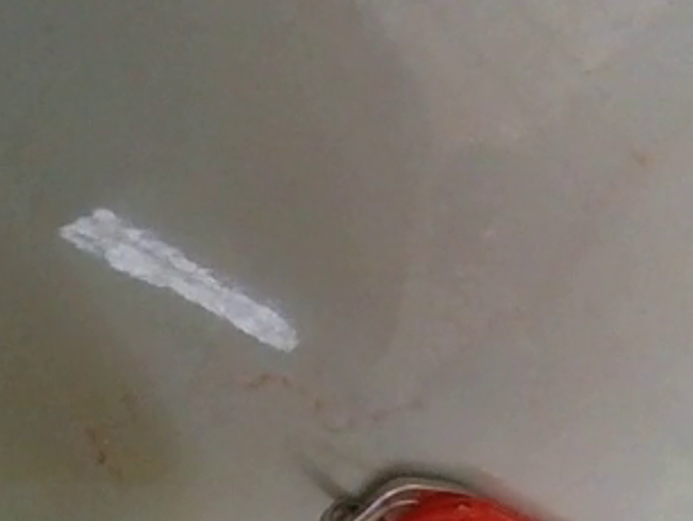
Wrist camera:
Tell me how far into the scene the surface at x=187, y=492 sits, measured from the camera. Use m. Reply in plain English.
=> The depth is 0.097 meters.
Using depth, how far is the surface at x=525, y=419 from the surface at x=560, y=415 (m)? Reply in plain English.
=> Estimated: 0.005 meters.
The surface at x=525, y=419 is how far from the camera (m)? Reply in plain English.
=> About 0.108 meters.
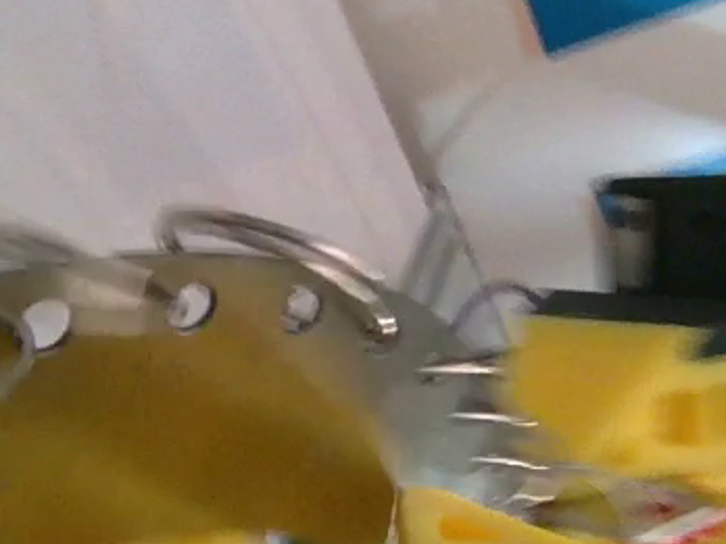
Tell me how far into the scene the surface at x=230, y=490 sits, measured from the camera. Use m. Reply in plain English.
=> The depth is 0.085 meters.
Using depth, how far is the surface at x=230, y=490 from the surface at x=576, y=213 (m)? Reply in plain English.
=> Estimated: 0.690 meters.
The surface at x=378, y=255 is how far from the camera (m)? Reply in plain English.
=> About 0.587 meters.
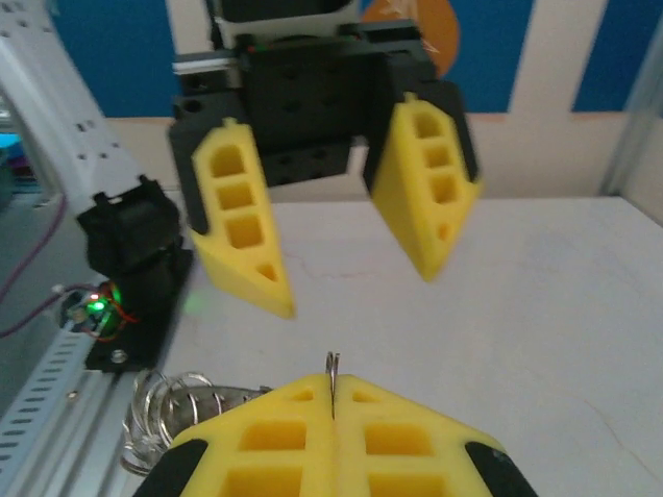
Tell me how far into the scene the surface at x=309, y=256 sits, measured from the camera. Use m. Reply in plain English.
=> The depth is 0.563 meters.
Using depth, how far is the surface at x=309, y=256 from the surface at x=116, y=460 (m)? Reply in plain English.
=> Estimated: 0.318 meters.
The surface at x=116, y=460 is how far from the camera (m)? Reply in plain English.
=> About 0.331 meters.
